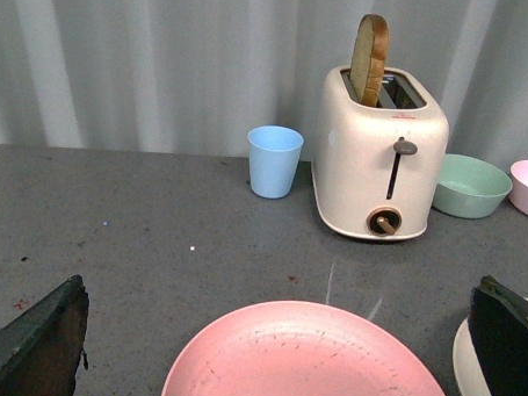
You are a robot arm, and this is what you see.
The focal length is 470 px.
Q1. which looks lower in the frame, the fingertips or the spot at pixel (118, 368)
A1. the spot at pixel (118, 368)

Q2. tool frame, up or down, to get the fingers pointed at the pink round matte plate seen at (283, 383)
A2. down

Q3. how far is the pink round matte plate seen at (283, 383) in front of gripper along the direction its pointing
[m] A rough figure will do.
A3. approx. 0.19 meters

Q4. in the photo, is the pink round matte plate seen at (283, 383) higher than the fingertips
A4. no

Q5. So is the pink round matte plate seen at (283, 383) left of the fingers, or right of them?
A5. right

